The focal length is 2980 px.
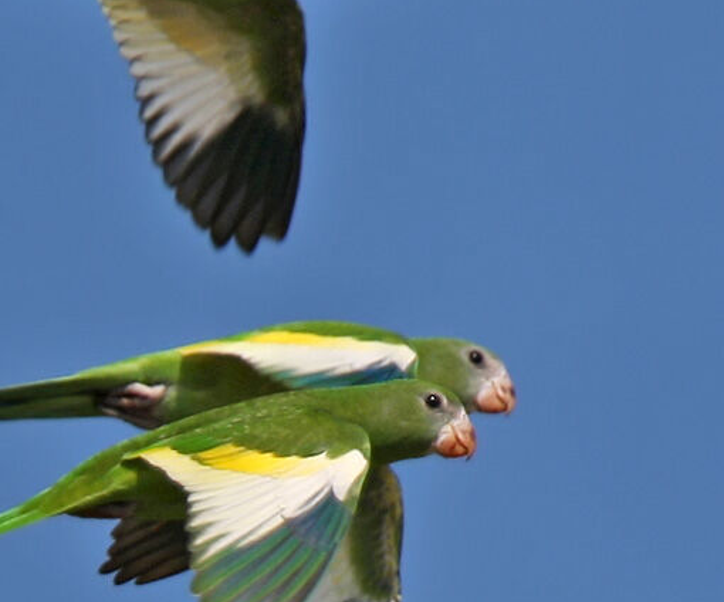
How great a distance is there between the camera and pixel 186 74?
18.8 metres

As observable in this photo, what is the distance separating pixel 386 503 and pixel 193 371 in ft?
4.24

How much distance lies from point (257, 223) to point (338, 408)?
3.21 m

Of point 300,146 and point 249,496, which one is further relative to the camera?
point 300,146

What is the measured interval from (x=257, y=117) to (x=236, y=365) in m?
2.93

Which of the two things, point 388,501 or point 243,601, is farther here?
point 388,501

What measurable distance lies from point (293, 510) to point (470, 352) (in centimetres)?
385

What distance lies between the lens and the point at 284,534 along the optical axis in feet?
45.7

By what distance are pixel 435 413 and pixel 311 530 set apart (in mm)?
2106

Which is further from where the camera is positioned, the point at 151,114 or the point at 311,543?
the point at 151,114

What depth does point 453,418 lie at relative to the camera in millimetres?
16049

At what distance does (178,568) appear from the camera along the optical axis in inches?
651

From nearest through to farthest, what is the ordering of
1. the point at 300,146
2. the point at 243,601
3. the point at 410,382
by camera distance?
the point at 243,601 → the point at 410,382 → the point at 300,146

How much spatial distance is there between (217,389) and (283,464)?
208 cm

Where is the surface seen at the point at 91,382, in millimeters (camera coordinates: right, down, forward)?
(-1471, 444, 16209)

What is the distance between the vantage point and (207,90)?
18.8 m

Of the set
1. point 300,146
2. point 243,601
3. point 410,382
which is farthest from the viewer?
point 300,146

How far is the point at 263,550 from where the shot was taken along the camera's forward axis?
45.4ft

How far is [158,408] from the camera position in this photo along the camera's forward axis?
16.3 meters

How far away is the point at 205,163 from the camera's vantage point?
739 inches

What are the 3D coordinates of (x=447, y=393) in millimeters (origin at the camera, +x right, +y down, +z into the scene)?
(466, 505, 16162)

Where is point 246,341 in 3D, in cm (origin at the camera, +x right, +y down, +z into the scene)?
(-64, 22, 1654)

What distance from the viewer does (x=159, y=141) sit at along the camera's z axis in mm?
18850
